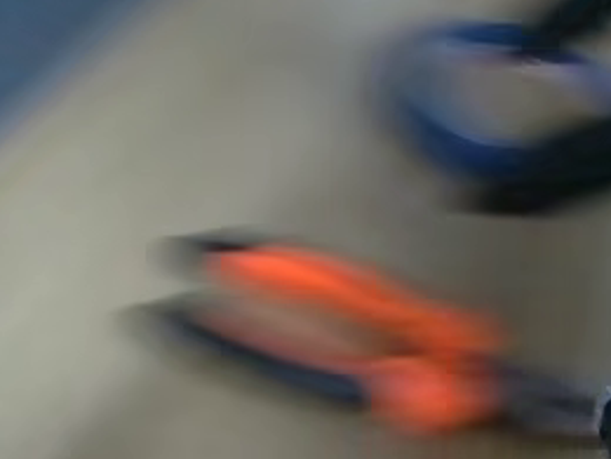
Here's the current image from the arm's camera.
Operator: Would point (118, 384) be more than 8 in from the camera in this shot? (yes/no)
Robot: Yes.
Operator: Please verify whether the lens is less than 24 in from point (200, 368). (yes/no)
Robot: Yes.
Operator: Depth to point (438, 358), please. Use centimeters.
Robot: 30
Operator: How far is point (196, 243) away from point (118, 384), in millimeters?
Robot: 68
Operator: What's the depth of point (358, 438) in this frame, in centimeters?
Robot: 28
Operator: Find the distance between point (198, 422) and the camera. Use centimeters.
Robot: 27
